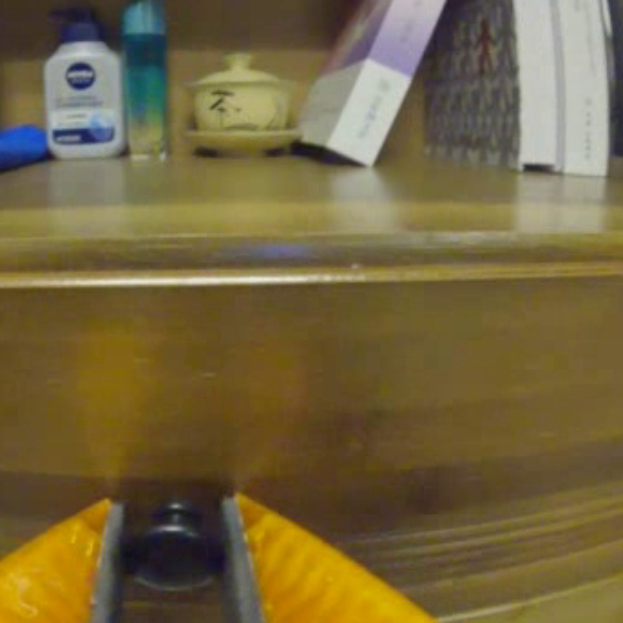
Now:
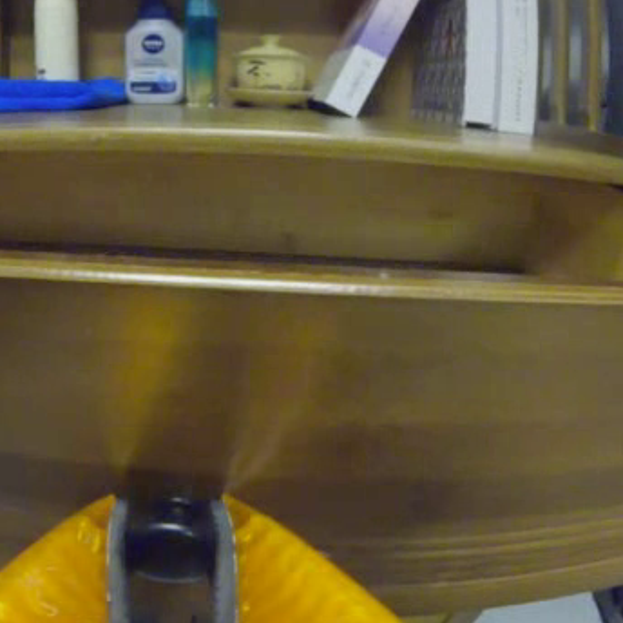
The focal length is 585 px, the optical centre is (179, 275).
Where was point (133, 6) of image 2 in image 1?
[52, 27]
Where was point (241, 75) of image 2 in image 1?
[202, 112]
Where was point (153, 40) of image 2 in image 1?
[80, 71]
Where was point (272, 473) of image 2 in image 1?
moved
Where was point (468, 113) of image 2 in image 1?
[525, 150]
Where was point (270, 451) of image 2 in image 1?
moved
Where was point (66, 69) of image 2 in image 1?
out of view
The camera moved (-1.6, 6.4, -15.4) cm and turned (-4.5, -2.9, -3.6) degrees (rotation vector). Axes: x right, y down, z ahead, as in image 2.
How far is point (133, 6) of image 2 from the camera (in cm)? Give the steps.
Match in image 1: (52, 27)
Lens distortion: too large to triangulate
Depth by eye ≈ 57.5 cm
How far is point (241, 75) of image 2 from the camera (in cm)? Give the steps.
Match in image 1: (202, 112)
Lens distortion: too large to triangulate
Depth by eye ≈ 53.3 cm
